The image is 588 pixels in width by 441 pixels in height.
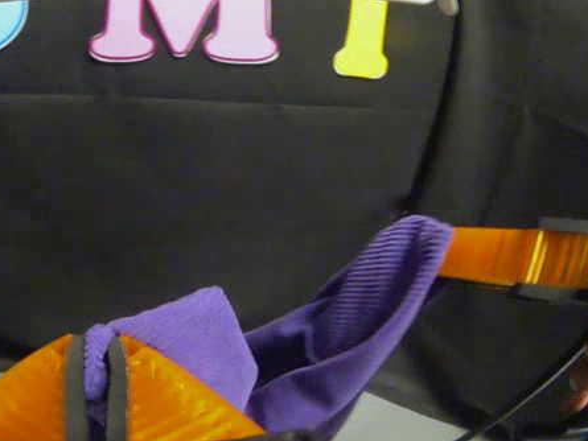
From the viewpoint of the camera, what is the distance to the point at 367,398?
1.277 m

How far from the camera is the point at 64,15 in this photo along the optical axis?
516 mm

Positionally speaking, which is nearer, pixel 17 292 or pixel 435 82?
pixel 17 292

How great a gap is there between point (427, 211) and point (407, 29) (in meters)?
0.521

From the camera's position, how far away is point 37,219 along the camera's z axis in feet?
2.266

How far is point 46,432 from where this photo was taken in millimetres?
75

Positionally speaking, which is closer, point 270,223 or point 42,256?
point 42,256

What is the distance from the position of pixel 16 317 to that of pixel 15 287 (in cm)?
11.6

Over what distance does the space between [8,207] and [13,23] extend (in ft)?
1.291

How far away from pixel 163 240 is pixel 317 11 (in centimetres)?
61.7

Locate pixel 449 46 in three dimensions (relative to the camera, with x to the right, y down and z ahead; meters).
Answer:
(0.454, -0.449, 0.976)

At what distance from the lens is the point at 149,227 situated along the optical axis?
819 millimetres

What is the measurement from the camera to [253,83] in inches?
29.88

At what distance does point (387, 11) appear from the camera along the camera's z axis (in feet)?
2.724

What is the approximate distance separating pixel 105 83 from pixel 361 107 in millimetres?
563

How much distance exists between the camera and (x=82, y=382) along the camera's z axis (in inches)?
3.90

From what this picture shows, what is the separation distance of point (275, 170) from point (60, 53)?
1.662 ft

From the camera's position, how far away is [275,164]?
34.69 inches

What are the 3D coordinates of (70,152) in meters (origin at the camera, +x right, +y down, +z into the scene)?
(-0.386, -0.132, 0.649)

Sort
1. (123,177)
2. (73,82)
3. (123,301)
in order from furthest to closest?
(123,301) > (123,177) > (73,82)

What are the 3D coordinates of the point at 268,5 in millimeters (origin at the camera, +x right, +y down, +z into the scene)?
(-14, -434, 690)

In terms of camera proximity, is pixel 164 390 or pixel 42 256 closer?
pixel 164 390

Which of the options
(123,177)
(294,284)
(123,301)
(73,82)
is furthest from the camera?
(294,284)
